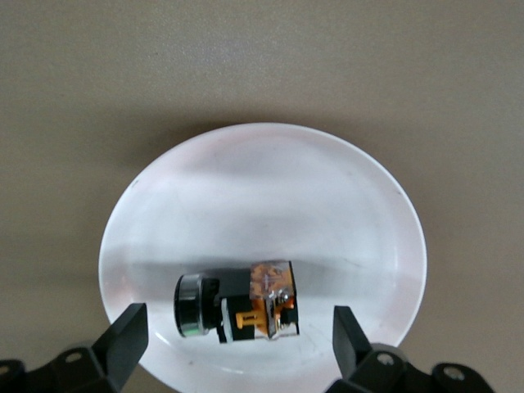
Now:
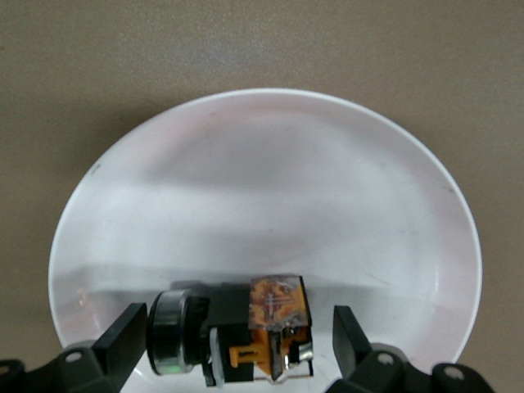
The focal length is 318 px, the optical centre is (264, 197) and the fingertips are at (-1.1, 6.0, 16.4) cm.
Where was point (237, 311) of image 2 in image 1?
[241, 286]
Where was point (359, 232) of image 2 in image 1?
[334, 225]
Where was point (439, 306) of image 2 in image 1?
[398, 282]
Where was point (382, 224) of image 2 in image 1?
[352, 219]
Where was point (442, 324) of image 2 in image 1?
[401, 296]
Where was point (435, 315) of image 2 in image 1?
[396, 289]
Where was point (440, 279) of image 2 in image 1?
[399, 262]
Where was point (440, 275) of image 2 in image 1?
[398, 259]
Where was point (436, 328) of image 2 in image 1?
[397, 299]
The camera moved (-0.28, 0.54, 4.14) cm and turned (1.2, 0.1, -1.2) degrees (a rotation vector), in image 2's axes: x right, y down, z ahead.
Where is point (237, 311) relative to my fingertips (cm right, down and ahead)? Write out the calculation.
Match in image 1: (241, 286)
Lens distortion: small
Corrected for the turn = (241, 286) rotated by (-1.2, -0.1, 1.2) degrees = (238, 293)
Disparity in y = 293 − 311 = -18 px
Pixels from centre = 293 − 197 = 96 px
Depth = (focal length × move down − pixels from centre × move ahead) / disparity = (318 × 0.54 − 96 × 4.14) / (-18) = (171.72 − 397.44) / (-18) = -225.72 / (-18) = 12.5 cm
Right of the camera = (x − centre x) × depth / focal length = (237 − 264) × 12.5 / 318 = -1.1 cm
Down from the camera = (y − centre y) × depth / focal length = (311 − 197) × 12.5 / 318 = 4.5 cm
Offset = (right, down, depth) − fingertips = (-1.1, 4.5, 12.5) − (-1.1, 6.0, 16.4) = (0.0, -1.5, -3.9) cm
Between the fingers? no
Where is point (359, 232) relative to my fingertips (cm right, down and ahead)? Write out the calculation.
Match in image 1: (334, 225)
Lens distortion: small
Corrected for the turn = (334, 225) rotated by (-1.2, -0.1, 1.2) degrees = (333, 233)
Disparity in x = 333 − 359 = -26 px
Pixels from centre = 333 − 264 = 69 px
Depth = (focal length × move right − pixels from centre × move ahead) / disparity = (318 × (-0.28) − 69 × 4.14) / (-26) = (-89.04 − 285.66) / (-26) = -374.7 / (-26) = 14.4 cm
Right of the camera = (x − centre x) × depth / focal length = (359 − 264) × 14.4 / 318 = 4.3 cm
Down from the camera = (y − centre y) × depth / focal length = (232 − 197) × 14.4 / 318 = 1.6 cm
Offset = (right, down, depth) − fingertips = (4.3, 1.6, 14.4) − (-1.1, 6.0, 16.4) = (5.4, -4.4, -2.0) cm
Between the fingers? no
